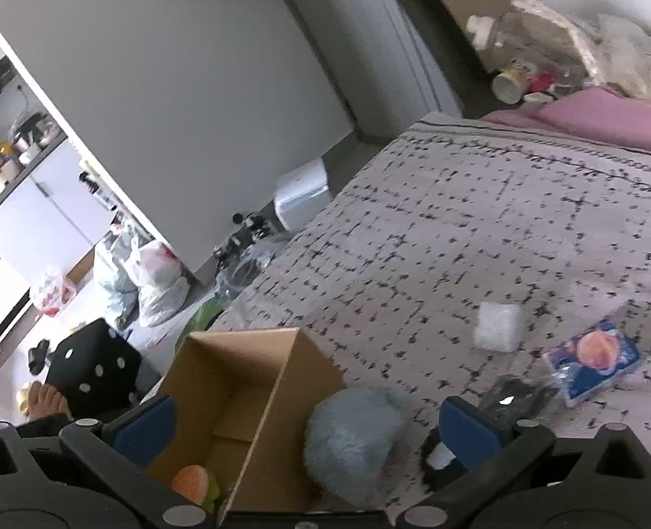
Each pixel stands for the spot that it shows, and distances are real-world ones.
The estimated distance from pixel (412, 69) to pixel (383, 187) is 3 feet.
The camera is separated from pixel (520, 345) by 1 foot.
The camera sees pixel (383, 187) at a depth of 2 feet.
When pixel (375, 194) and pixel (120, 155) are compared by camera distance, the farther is pixel (120, 155).
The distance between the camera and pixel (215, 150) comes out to 5 feet.
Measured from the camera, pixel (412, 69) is 4 feet away.
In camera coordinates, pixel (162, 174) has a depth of 4 feet.
